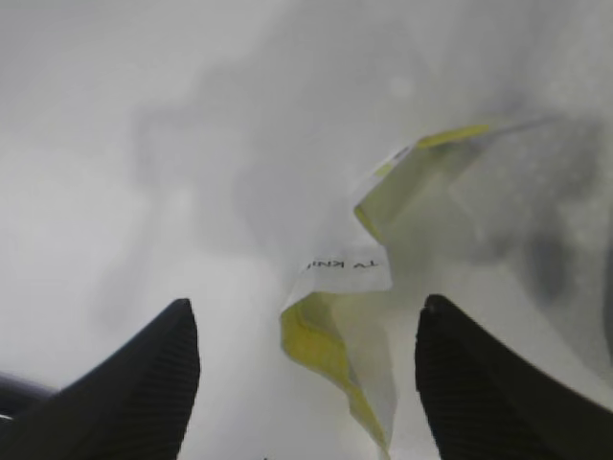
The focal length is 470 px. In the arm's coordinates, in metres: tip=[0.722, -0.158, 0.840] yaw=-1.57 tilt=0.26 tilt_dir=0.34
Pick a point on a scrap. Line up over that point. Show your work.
Scrap: pixel (351, 271)
Where the gripper would land: (311, 264)
Error right in the picture ≈ 0.014 m
Error up in the picture ≈ -0.003 m
Picture right, in the arm's axes = (cos(yaw), sin(yaw)) = (cos(-1.57), sin(-1.57)) = (0.001, -1.000)
Picture up, in the arm's axes = (-sin(yaw), cos(yaw)) = (1.000, 0.001)
Move = error right × picture right + error up × picture up = 0.014 × (0.001, -1.000) + (-0.003) × (1.000, 0.001) = (-0.003, -0.014) m
Goal = tip + move = (0.722, -0.158) + (-0.003, -0.014) = (0.719, -0.172) m
Length of the move = √((-0.003)² + (-0.014)²) = 0.014 m
Lined up to begin with (within 0.02 m)? 0.014 < 0.02, so yes
